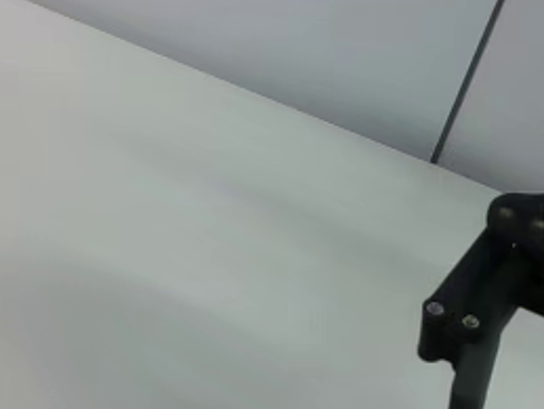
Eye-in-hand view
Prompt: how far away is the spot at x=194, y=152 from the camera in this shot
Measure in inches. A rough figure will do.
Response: 29 inches.

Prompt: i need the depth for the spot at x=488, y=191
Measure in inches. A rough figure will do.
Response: 33 inches.

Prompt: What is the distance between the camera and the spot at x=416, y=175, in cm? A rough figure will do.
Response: 83 centimetres.

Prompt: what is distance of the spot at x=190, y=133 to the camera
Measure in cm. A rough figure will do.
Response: 76 centimetres.

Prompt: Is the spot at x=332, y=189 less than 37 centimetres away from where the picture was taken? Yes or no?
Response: No.

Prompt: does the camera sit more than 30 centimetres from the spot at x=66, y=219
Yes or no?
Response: Yes.

